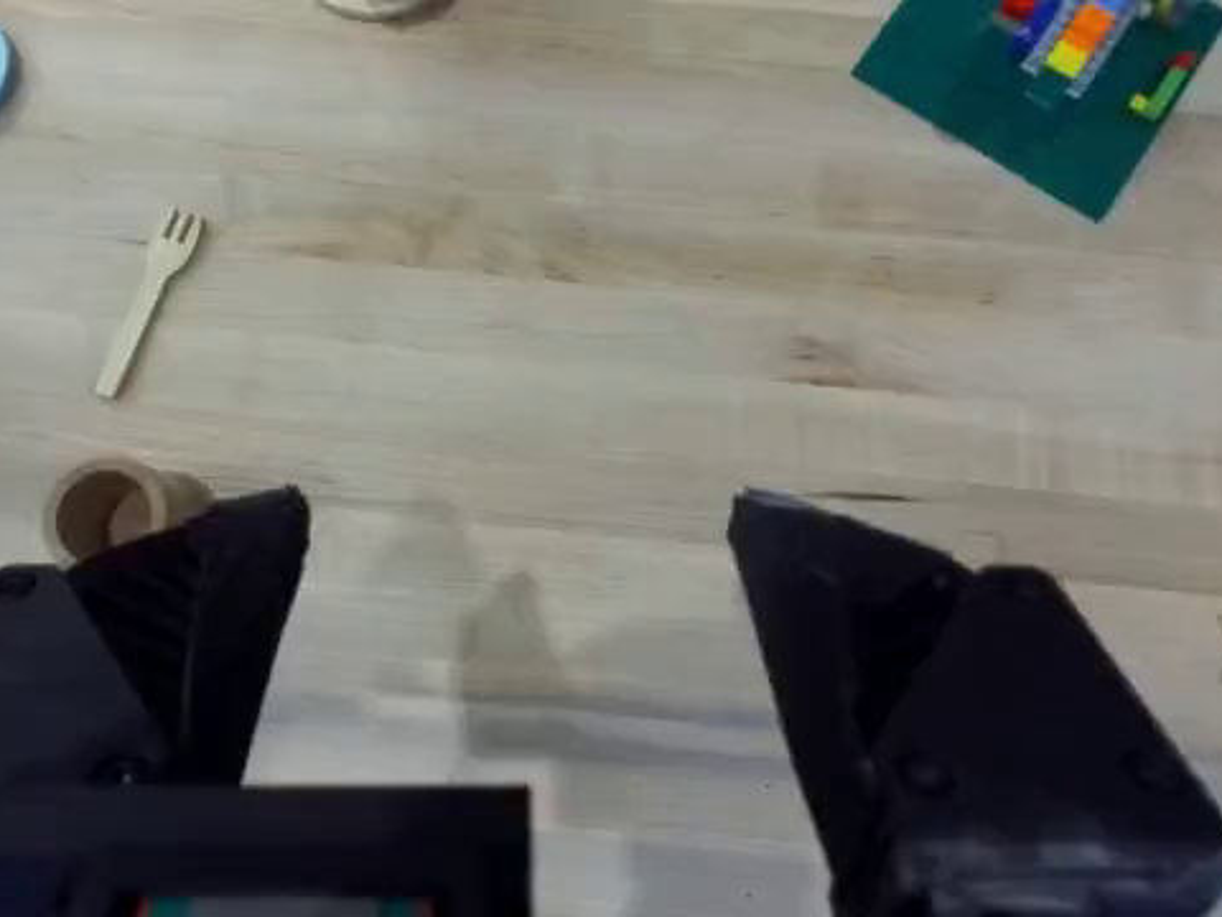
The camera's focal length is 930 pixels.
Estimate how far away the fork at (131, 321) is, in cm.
51.2
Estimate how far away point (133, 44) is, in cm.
54.3
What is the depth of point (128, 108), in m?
0.534
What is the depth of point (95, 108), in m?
0.534
